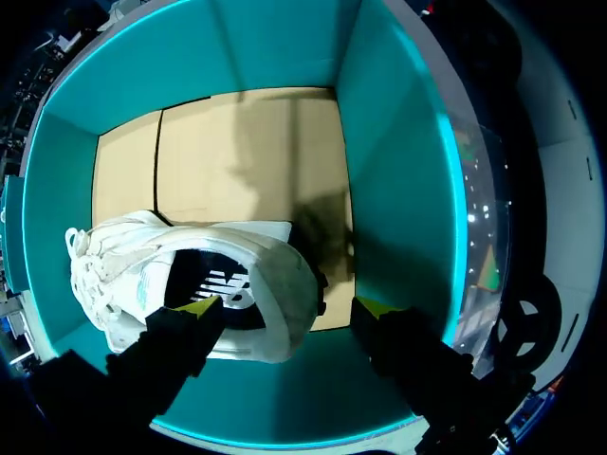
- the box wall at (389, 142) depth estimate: 109 mm
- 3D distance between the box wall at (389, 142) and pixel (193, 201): 187 mm
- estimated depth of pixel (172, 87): 149 mm
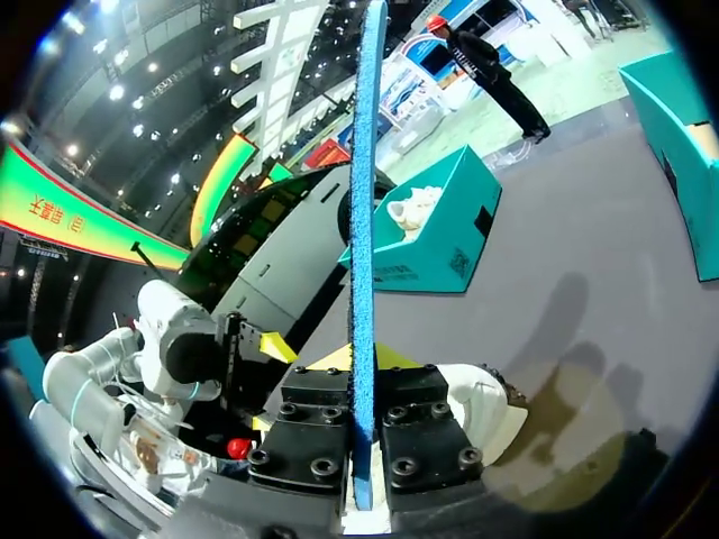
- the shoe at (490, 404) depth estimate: 161 mm
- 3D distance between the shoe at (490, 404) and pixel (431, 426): 154 mm
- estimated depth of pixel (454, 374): 178 mm
